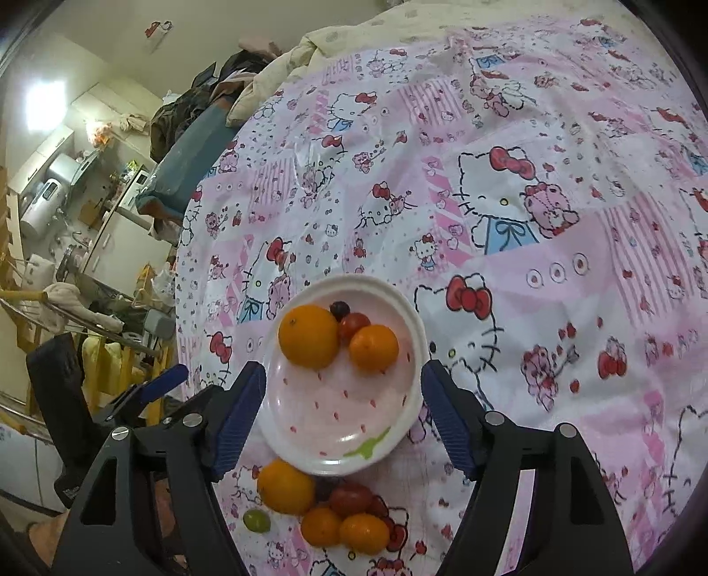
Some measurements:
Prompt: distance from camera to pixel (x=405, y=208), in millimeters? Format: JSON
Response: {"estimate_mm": 286}

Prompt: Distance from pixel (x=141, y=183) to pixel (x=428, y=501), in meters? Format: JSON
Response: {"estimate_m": 3.092}

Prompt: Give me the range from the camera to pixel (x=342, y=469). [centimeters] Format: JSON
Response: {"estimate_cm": 19.5}

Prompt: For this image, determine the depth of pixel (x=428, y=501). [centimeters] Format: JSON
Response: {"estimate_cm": 16.2}

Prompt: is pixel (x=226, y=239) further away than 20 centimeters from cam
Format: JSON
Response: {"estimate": true}

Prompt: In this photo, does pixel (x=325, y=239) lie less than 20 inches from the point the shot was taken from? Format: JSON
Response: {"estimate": true}

